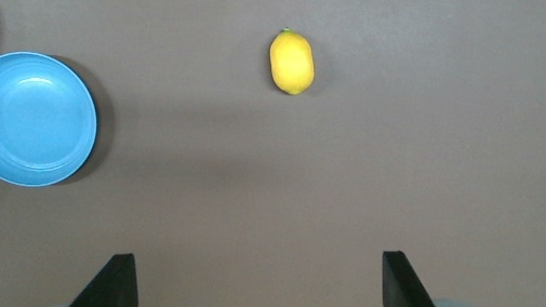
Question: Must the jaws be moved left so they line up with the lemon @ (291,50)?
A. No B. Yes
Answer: A.

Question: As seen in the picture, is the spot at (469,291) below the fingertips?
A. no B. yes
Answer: B.

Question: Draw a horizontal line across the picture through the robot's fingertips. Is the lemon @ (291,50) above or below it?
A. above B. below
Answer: A.

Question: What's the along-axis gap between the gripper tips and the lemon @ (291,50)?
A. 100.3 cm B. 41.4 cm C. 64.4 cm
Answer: B.

